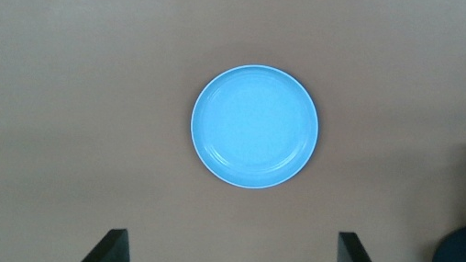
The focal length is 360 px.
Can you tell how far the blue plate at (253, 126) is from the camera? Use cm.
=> About 57.3 centimetres.
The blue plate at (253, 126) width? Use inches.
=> About 8.0 inches.
